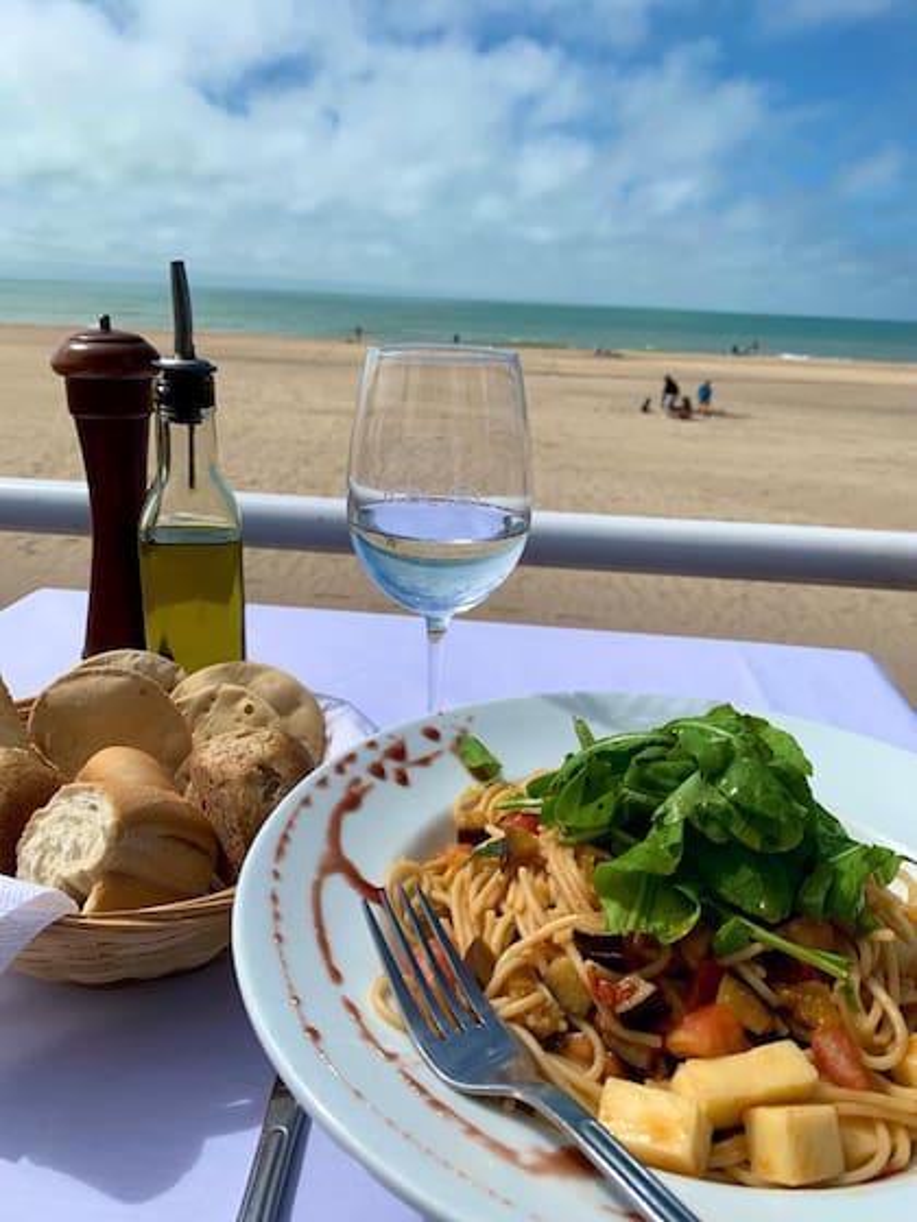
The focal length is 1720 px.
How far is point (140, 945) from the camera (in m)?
0.76
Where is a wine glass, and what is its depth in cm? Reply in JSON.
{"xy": [439, 478], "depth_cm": 97.8}
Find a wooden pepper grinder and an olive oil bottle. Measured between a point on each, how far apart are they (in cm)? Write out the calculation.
Wooden pepper grinder: pixel (112, 472), depth ≈ 112.2 cm
Olive oil bottle: pixel (191, 516), depth ≈ 107.9 cm
Gap in the image plane ≈ 6.6 cm
Depth gap = 112.2 - 107.9 = 4.3 cm
Straight-line distance = sqrt(gap in the image plane^2 + depth gap^2) = sqrt(6.6^2 + 4.3^2) = 7.9 cm
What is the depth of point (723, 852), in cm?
79.7
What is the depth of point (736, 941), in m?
0.78
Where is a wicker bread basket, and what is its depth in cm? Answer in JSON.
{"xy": [129, 939], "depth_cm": 75.7}
